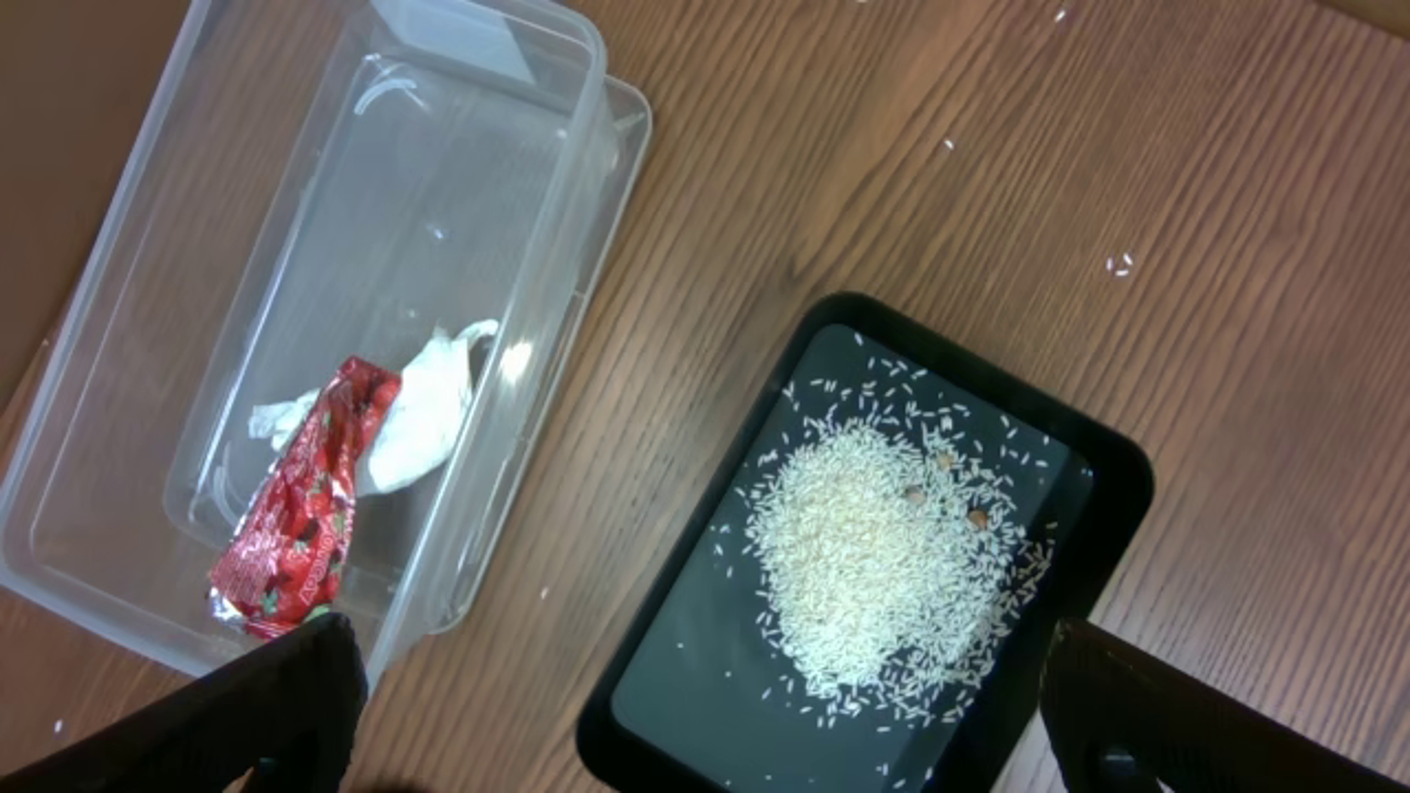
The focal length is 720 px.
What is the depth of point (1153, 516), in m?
0.37
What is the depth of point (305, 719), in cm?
8.2
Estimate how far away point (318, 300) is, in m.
0.40
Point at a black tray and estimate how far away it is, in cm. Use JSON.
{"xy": [684, 730], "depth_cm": 38.2}
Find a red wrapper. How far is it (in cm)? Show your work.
Location: (276, 576)
Edge pixels: (244, 631), (396, 375)
Size in the image = √((396 - 244)² + (631 - 375)²) = 298 px
Physical size ≈ 13.3 cm
Distance = focal length · physical size / size in the image = 720 · 13.3 / 298 = 32.1 cm
